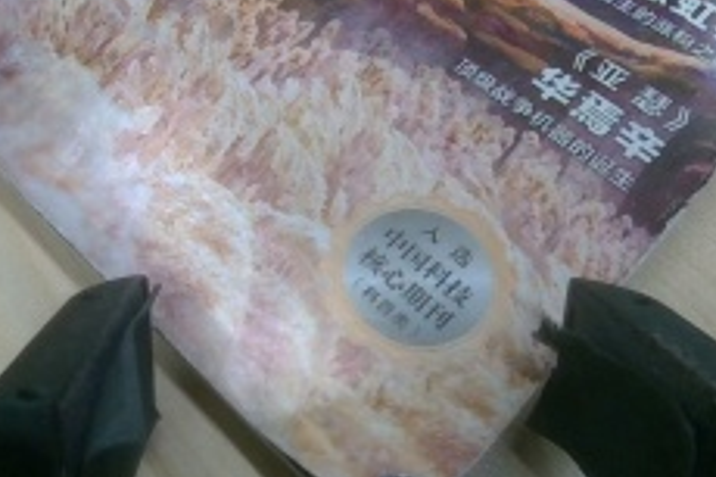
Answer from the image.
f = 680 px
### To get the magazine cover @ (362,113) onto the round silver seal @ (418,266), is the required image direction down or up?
down

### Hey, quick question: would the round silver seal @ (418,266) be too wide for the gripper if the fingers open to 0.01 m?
yes

